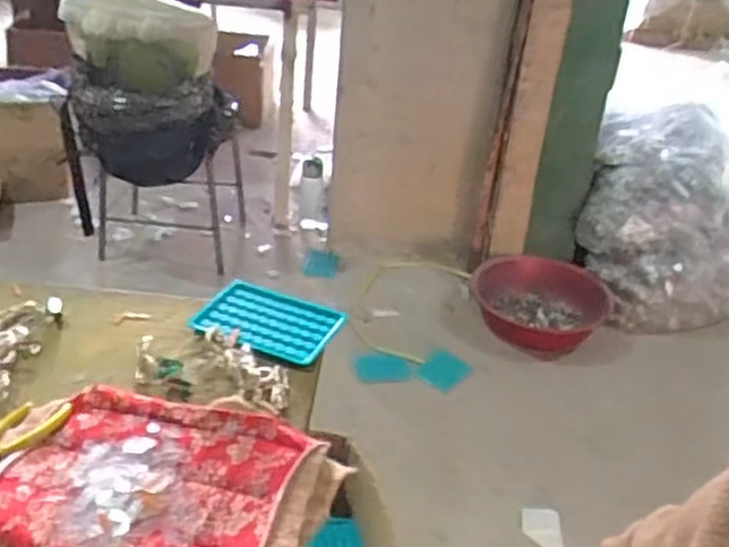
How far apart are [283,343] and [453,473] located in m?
0.87

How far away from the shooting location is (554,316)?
1908mm

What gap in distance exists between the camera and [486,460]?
4.987 ft

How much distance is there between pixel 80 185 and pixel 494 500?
4.248 feet

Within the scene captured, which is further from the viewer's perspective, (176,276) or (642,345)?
(176,276)

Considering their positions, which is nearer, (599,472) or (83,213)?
(599,472)

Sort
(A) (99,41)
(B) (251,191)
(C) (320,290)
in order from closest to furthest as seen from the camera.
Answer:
1. (A) (99,41)
2. (C) (320,290)
3. (B) (251,191)

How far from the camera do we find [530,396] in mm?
1711

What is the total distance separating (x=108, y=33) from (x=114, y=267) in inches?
26.20

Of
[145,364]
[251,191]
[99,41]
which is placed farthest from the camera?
[251,191]

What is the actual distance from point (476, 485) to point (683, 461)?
0.40 metres

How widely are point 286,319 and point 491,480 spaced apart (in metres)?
0.87

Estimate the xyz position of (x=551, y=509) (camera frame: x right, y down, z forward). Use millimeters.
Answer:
(341, 428, 1419)

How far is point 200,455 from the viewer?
573mm

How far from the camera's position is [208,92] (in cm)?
183.1

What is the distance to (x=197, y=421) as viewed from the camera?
597 mm

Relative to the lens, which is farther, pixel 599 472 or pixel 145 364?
pixel 599 472

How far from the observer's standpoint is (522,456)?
1523mm

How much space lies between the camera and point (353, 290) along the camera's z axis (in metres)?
2.05

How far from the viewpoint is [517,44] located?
1708mm

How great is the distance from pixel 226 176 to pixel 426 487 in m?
1.21

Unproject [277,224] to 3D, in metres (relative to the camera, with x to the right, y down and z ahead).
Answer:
(-0.257, -0.144, 2.324)

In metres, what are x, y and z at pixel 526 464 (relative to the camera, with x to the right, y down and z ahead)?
(0.313, 0.368, 1.503)
